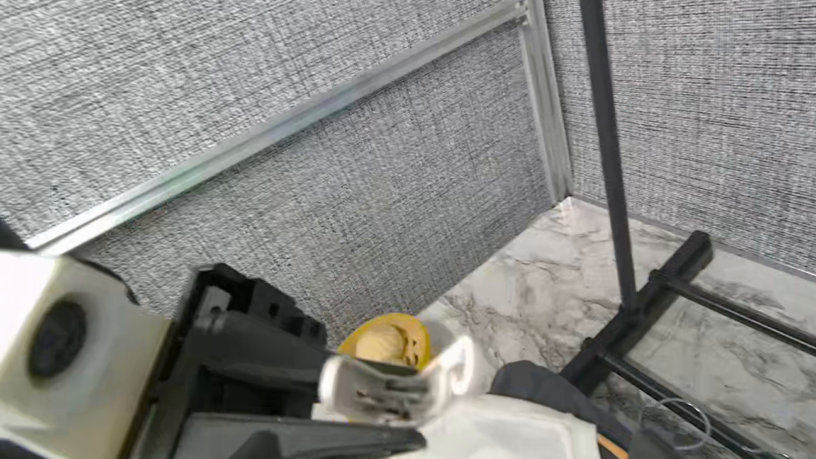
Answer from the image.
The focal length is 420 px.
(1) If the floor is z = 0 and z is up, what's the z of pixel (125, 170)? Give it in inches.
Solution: Approx. 16.7 inches.
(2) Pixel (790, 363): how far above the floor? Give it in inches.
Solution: Approx. 0.0 inches.
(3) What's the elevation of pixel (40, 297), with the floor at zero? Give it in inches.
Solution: Approx. 19.3 inches.
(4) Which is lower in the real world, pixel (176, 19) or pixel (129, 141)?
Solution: Pixel (129, 141).
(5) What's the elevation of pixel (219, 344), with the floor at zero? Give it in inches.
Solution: Approx. 17.2 inches.
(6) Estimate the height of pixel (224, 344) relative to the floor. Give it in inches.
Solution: Approx. 17.1 inches.
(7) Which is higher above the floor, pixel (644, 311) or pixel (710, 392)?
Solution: Pixel (644, 311).
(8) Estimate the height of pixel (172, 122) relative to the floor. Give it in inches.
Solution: Approx. 17.8 inches.
